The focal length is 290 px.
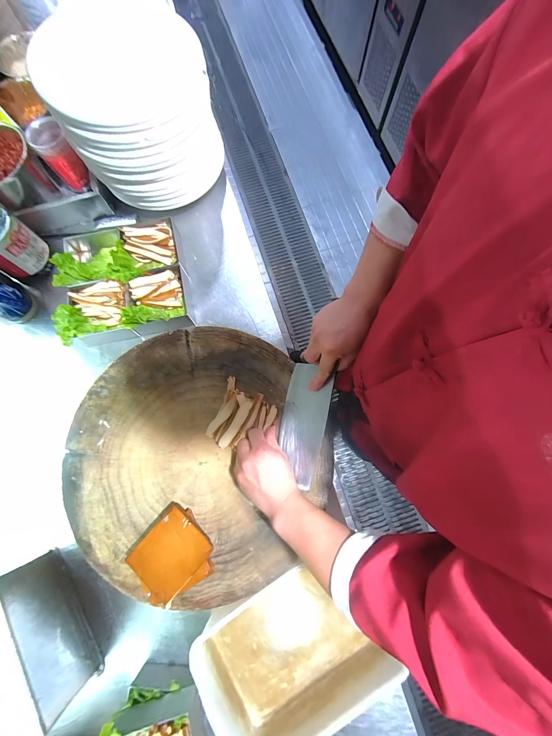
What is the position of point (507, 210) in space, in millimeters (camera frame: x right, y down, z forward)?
(152, -103, 192)

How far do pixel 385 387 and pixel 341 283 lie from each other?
53.61 inches

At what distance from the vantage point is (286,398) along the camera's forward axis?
531 mm

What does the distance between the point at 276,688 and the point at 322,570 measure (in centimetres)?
35.5

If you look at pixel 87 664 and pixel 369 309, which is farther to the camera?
pixel 87 664

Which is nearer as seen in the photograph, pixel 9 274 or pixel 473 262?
pixel 473 262

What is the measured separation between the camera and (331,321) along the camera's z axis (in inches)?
17.34

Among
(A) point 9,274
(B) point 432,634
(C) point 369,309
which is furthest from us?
(A) point 9,274

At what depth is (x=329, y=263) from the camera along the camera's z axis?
5.303ft

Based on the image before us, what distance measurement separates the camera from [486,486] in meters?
0.232

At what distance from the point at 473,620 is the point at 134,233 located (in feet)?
2.633

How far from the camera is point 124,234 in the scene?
0.652 metres

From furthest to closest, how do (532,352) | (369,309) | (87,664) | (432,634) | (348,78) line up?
(348,78)
(87,664)
(369,309)
(432,634)
(532,352)

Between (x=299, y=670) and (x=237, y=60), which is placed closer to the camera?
(x=299, y=670)

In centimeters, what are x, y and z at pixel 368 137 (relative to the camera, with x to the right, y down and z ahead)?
(57.0, -141.4, 179.9)

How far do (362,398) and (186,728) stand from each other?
527 millimetres

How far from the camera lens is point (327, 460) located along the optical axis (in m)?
0.500

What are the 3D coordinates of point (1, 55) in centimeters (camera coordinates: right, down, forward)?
(-69.5, -79.2, 74.3)

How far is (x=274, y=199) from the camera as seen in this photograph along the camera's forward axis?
1.713m

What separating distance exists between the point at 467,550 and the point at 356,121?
7.626ft

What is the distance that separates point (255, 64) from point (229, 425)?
2.431 m

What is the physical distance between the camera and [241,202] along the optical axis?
5.483 feet

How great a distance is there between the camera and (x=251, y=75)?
1848mm
